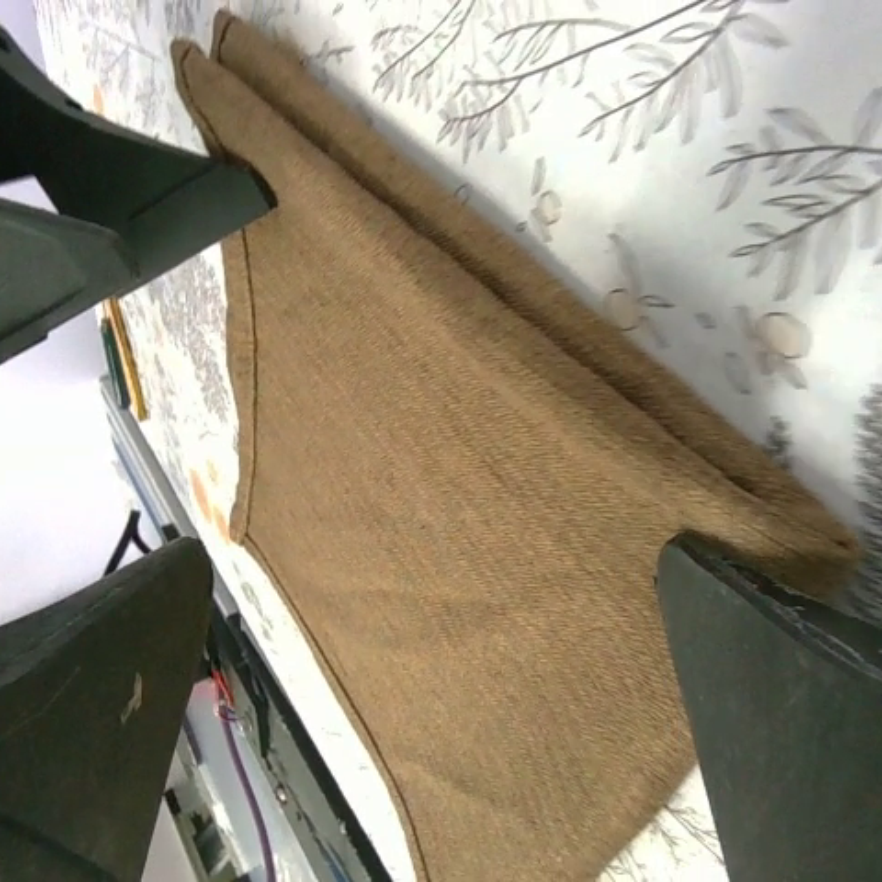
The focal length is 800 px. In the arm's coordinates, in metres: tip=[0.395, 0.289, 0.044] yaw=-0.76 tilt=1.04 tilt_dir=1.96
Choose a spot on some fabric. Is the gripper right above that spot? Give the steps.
Fabric: pixel (482, 458)
Spot straight below the gripper: (582, 490)
Offset right in the image ≈ -0.037 m
Offset up in the image ≈ -0.010 m (measured in the arm's xy plane; from this camera angle, the point appears above the landing spot)
Image right, in the arm's axes = (cos(yaw), sin(yaw)) = (cos(-0.76), sin(-0.76)) = (0.725, -0.689)
Image up, in the arm's axes = (-sin(yaw), cos(yaw)) = (0.689, 0.725)
Move = offset right × image right + offset up × image up = -0.037 × (0.725, -0.689) + (-0.010) × (0.689, 0.725) = (-0.034, 0.018) m
Goal = tip + move = (0.395, 0.289) + (-0.034, 0.018) = (0.361, 0.307) m
Distance to move = √((-0.034)² + 0.018²) = 0.038 m
Lined up (within 0.02 m)? 0.038 ≥ 0.02, so no
